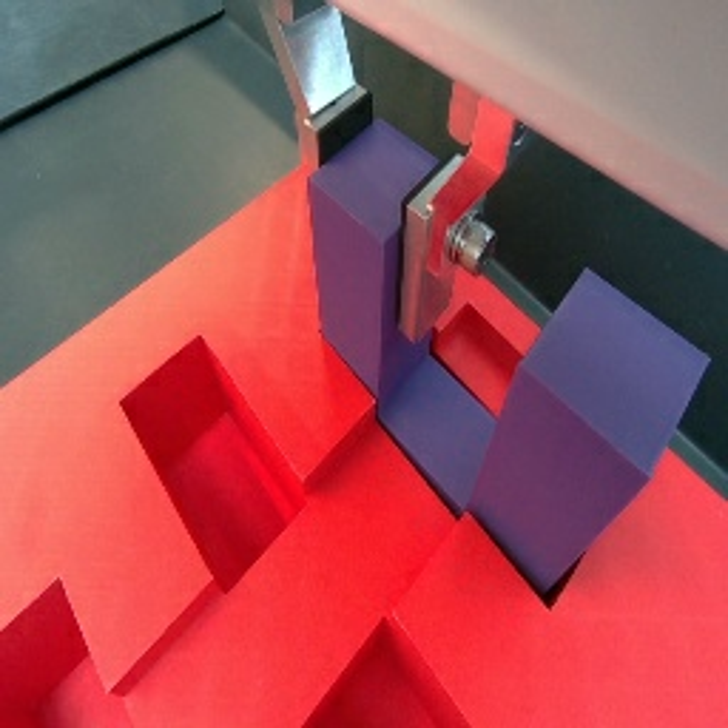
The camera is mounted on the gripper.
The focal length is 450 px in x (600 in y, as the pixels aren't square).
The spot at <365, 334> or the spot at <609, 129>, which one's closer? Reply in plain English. Should be the spot at <609, 129>.
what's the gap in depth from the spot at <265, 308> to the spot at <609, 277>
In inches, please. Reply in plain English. by 1.7 inches
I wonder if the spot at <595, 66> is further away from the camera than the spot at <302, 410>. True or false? False
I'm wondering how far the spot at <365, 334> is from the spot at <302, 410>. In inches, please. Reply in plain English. Looks like 1.2 inches.
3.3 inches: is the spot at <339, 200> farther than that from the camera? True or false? True
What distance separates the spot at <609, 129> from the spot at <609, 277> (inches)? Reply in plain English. 7.0 inches or so.
